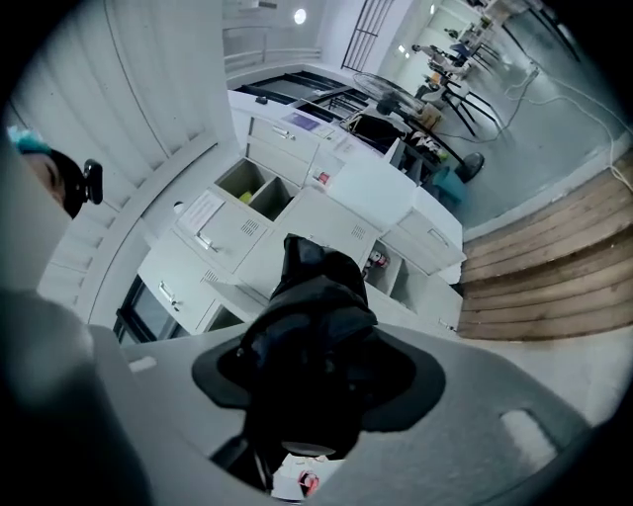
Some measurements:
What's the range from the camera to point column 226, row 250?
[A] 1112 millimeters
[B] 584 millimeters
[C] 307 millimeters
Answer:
B
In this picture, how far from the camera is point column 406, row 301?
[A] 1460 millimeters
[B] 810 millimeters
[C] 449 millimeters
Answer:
B
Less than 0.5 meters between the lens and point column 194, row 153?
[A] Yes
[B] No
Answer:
B
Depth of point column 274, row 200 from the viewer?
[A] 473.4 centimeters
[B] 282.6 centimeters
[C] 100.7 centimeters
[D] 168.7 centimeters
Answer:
C
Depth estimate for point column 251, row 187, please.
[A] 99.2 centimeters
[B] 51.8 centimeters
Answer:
A
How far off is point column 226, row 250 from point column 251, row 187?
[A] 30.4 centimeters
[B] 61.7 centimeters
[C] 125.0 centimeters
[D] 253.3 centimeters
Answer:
B
